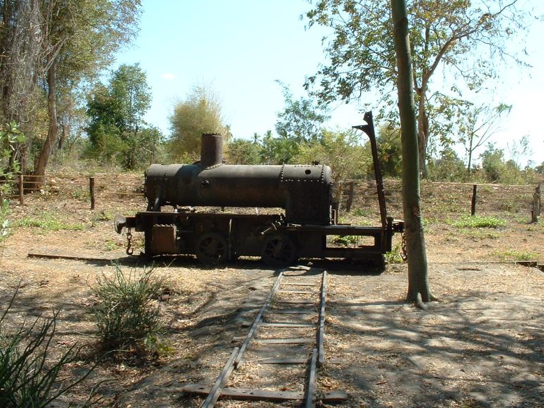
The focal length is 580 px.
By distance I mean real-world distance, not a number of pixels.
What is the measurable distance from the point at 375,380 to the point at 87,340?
12.1ft

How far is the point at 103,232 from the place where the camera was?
17.0 m

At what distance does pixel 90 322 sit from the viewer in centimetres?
782

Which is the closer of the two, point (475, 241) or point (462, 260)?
point (462, 260)

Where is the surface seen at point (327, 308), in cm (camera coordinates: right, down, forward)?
(78, 146, 804)

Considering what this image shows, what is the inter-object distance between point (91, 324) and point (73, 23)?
18431 mm

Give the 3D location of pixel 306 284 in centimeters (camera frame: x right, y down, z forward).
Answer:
(60, 138, 989)

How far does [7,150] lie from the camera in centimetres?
780

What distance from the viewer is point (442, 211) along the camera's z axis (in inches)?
864

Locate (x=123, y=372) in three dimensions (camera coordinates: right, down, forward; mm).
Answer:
(-1612, 1835, 6269)

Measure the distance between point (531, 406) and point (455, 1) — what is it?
1961 cm

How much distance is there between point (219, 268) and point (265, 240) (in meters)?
1.13

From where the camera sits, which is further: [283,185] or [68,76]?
[68,76]

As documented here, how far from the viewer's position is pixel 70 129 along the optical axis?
39259 mm

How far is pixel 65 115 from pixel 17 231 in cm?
1568

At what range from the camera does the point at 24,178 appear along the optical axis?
74.7ft

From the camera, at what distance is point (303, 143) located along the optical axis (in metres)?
31.1

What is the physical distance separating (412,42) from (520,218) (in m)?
7.72

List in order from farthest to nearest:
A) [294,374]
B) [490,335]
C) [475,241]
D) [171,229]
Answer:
[475,241] > [171,229] > [490,335] > [294,374]

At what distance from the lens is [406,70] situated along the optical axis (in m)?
8.47

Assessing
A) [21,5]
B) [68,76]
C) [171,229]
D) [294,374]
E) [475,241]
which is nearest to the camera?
[294,374]

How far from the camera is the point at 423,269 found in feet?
28.5

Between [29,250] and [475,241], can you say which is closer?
[29,250]
